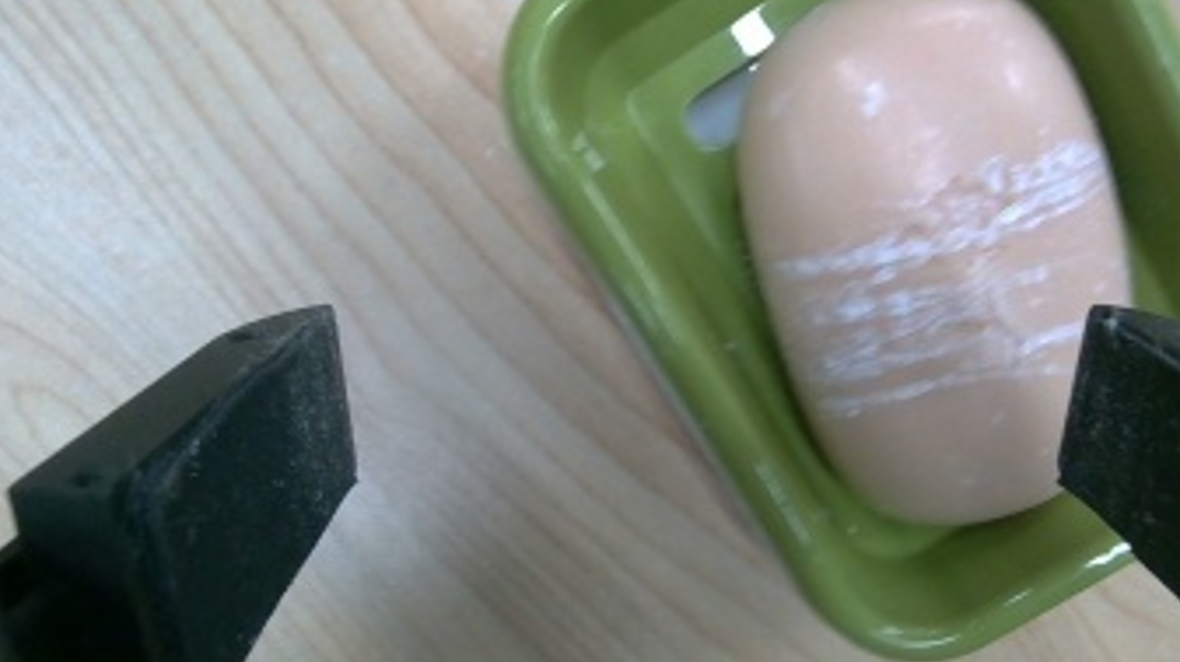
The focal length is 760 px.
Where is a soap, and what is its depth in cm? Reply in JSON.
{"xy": [929, 208], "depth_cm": 11.9}
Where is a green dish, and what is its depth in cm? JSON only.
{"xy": [625, 36], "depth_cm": 13.3}
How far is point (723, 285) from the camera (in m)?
0.14
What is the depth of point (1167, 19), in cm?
11.4
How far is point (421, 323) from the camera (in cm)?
15.3
